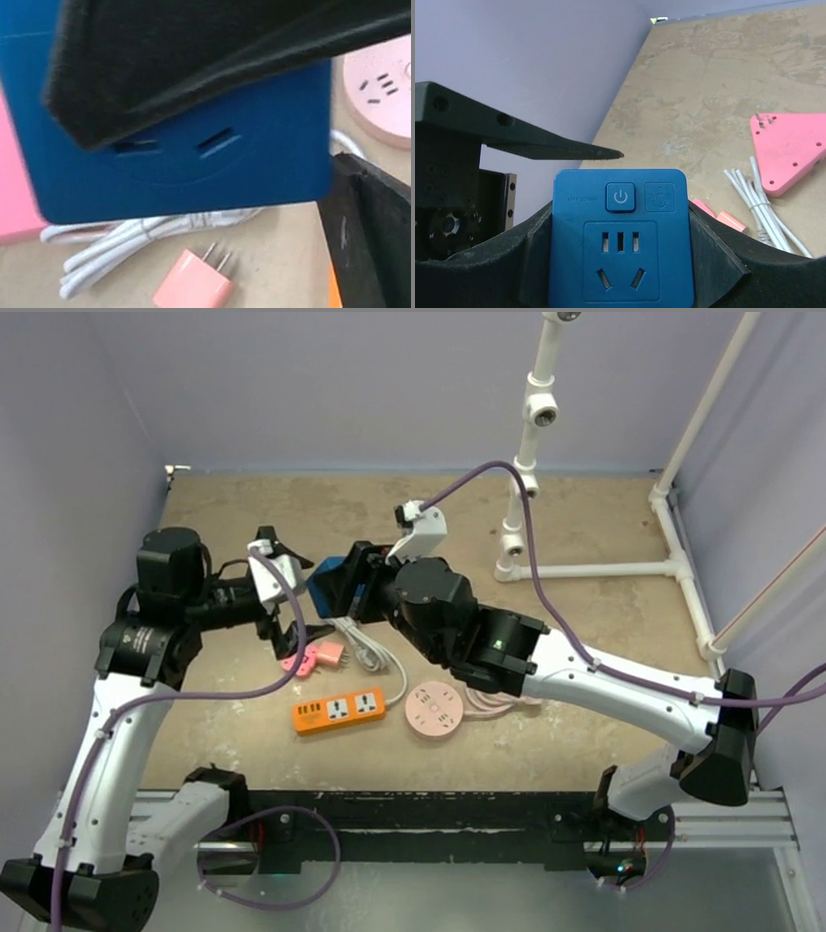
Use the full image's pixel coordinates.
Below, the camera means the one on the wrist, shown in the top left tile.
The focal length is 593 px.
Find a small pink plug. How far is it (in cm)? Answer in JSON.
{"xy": [191, 288], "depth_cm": 39.6}
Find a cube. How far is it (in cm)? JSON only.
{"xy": [173, 180], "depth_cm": 10.8}
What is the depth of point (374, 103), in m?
0.411
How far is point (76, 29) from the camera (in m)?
0.084
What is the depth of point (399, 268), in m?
0.109
